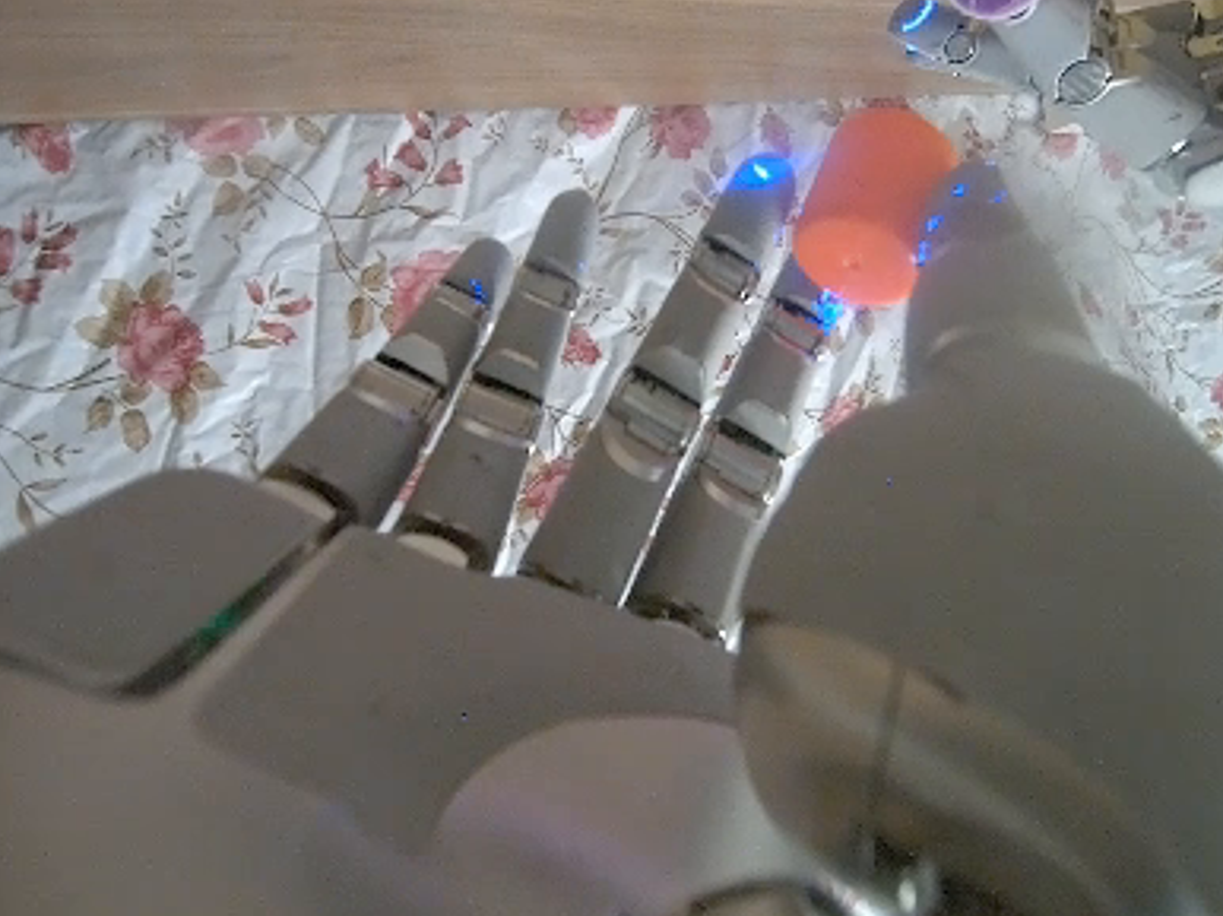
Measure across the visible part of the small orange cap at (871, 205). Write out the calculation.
Real size ~ 3.5 cm
Edge pixels: (839, 296), (907, 105)
Size in pixels = sqrt((907 - 839)**2 + (296 - 105)**2) = 203 px
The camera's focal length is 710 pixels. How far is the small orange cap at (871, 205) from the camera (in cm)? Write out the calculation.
Depth = focal length * real size / size in pixels = 710 * 3.5 / 203 = 12.2 cm
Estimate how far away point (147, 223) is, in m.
0.500
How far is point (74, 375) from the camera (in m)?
0.486
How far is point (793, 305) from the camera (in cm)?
13.2
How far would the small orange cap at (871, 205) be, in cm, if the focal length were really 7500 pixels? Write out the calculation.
Depth = focal length * real size / size in pixels = 7500 * 3.5 / 203 = 129.3 cm
